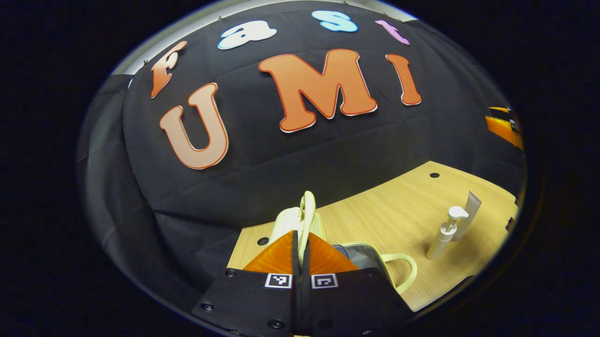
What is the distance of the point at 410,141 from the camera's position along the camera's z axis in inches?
24.69

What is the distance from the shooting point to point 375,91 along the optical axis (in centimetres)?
51.7

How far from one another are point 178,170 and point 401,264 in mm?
981

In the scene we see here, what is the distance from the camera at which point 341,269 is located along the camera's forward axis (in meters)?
0.076

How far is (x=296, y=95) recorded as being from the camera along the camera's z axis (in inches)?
19.78

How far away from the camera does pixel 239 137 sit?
54.9cm

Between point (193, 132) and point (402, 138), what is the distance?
3.187ft

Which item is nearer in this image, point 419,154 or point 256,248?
point 256,248

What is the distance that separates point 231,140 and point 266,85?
0.925ft

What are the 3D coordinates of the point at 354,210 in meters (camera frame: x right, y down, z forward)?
(0.240, 0.194, 0.604)

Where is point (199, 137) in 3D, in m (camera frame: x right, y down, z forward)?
(-0.415, -0.163, 0.512)

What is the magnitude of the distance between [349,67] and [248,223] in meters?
0.984

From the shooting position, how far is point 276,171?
63.0cm

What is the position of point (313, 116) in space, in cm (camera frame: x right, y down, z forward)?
(5.3, -24.2, 54.4)

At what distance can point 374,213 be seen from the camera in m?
0.534

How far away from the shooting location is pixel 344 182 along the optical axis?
69.0 cm

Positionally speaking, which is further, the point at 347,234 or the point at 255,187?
the point at 255,187

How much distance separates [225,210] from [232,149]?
1.202 feet

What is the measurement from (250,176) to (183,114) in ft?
1.442

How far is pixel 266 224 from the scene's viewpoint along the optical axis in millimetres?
709
